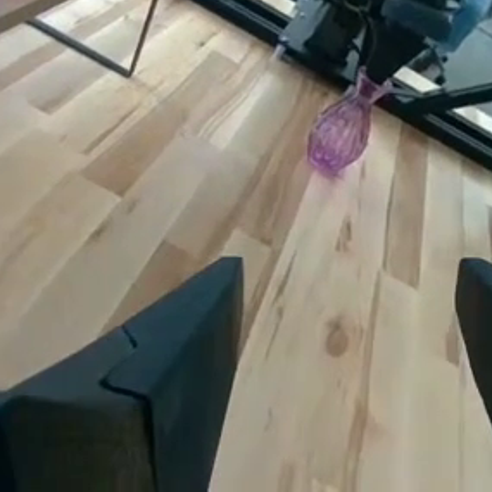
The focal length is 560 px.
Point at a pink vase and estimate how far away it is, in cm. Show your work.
Position in the image: (340, 132)
Endpoints: (323, 171), (368, 80)
Size in pixels = √((368 − 323)² + (171 − 80)²) = 102 px
Real size ≈ 10.5 cm
Depth = focal length × real size ÷ size in pixels = 560 × 10.5 ÷ 102 = 57.6 cm
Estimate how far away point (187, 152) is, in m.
0.510
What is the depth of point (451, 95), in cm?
73.9
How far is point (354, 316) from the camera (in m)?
0.458
